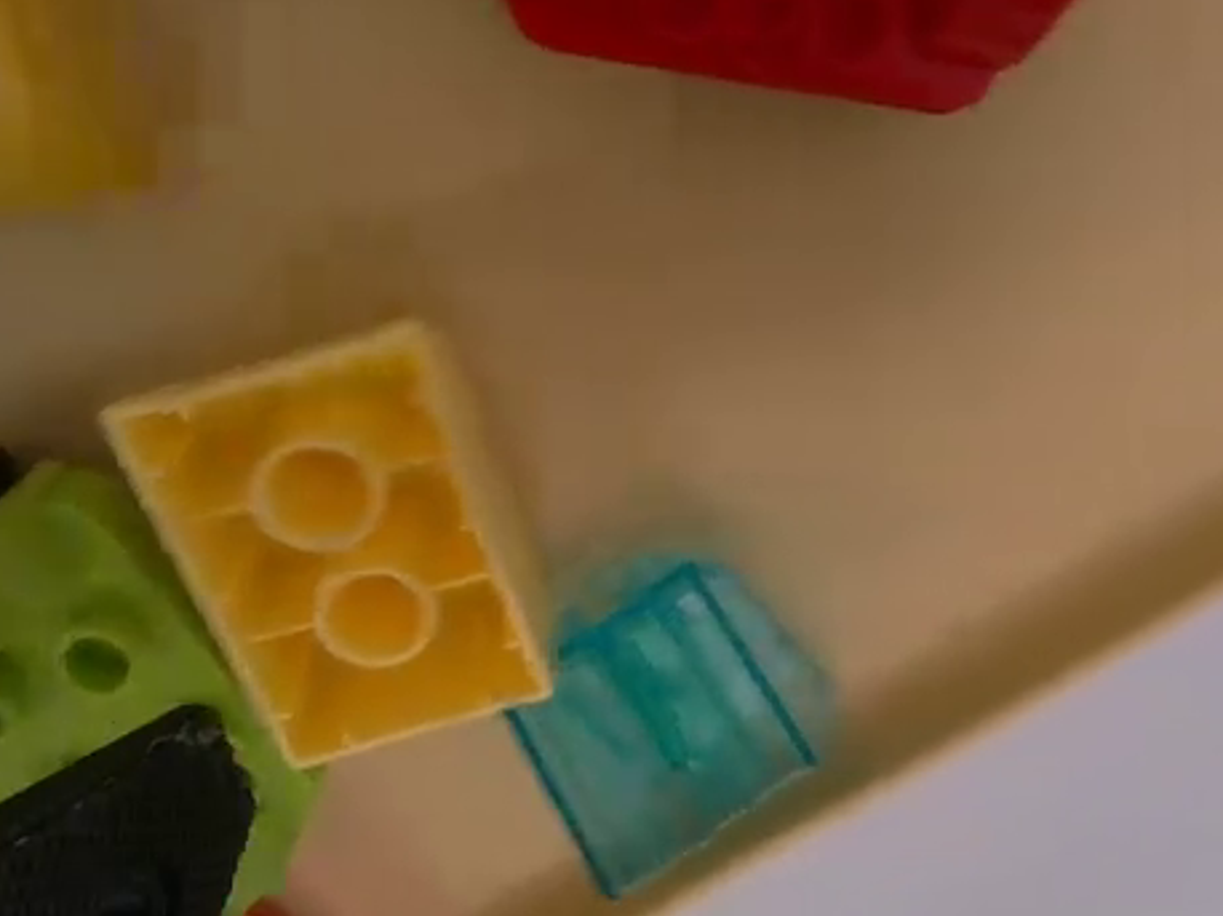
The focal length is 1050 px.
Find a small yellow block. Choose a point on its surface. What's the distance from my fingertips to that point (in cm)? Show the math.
Where the fingertips would meet: pixel (741, 770), depth ≈ 9.5 cm
Small yellow block: pixel (327, 527), depth ≈ 11.2 cm
Ahead = object depth − fingertip depth = 11.2 − 9.5 = 1.7 cm
Right of the fingertips ≈ -4.4 cm
Down from the fingertips ≈ -2.0 cm
Straight-line distance = √(ahead² + right² + down²) = √(1.7² + (-4.4)² + (-2.0)²) = 5.1 cm
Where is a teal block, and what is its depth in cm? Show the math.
Position in the image: (671, 722)
Edge pixels: (542, 784), (773, 620)
Size in pixels = √((773 − 542)² + (784 − 620)²) = 283 px
Actual size ≈ 3.7 cm
Depth = focal length × actual size ÷ size in pixels = 1050 × 3.7 ÷ 283 = 13.7 cm
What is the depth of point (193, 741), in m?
0.087
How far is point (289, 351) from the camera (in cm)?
12.7
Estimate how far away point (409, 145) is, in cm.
12.0
